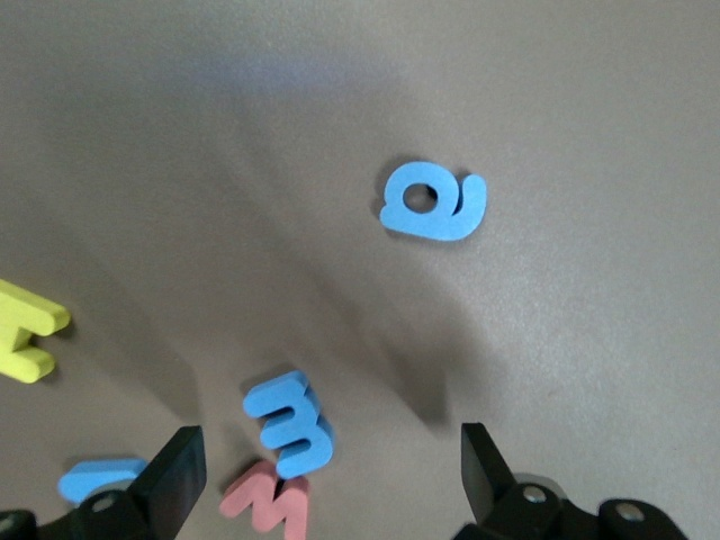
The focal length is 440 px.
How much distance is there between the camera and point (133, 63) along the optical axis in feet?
0.473

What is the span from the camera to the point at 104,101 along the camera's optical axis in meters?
0.147

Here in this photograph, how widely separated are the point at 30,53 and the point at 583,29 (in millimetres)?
182

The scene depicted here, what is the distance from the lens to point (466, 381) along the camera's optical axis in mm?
160

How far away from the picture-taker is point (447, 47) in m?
0.140

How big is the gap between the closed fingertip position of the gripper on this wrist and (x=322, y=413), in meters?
0.008

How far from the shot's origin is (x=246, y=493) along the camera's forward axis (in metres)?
0.164

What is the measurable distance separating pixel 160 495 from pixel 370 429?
76mm

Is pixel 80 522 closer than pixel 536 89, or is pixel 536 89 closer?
pixel 80 522

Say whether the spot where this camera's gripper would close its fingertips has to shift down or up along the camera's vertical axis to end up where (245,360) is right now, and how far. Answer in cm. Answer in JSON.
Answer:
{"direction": "up", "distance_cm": 2.7}

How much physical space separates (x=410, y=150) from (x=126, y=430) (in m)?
0.151

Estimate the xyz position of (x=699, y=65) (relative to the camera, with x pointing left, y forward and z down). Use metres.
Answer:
(-0.107, 0.138, -0.066)

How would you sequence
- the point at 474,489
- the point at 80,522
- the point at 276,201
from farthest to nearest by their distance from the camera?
the point at 276,201 > the point at 474,489 > the point at 80,522

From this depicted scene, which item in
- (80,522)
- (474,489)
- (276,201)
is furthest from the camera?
(276,201)

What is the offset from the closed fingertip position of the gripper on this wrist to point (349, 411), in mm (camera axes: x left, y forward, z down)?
(-6, 0, -7)

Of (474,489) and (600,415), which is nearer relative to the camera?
(474,489)

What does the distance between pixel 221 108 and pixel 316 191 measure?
0.042 m

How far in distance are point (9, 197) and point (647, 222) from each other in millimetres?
224

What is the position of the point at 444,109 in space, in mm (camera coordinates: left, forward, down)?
(-27, 143, -54)

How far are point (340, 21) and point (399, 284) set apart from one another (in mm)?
89

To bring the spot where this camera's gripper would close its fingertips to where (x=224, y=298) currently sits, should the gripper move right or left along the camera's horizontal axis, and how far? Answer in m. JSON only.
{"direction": "left", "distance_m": 0.039}

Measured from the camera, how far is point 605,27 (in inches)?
5.38

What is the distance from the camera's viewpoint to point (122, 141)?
0.489 ft

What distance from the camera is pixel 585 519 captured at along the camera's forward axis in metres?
0.101

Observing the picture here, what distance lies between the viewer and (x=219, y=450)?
0.556 ft

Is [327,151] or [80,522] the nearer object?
[80,522]

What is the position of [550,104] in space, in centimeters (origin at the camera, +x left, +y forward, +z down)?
(-6.2, 14.2, -5.5)
